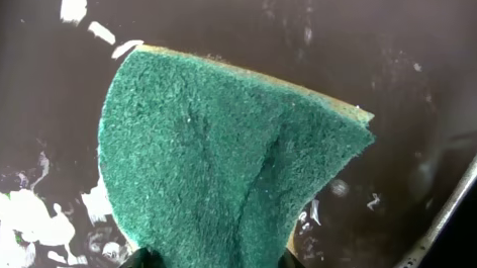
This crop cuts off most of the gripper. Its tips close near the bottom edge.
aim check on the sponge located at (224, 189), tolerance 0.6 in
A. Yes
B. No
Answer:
B.
